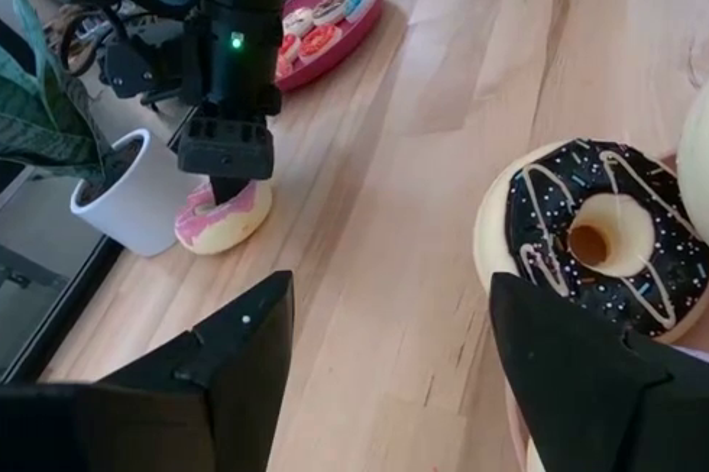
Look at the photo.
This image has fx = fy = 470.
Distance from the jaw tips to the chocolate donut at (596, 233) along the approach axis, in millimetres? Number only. 64
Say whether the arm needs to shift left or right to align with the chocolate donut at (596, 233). right
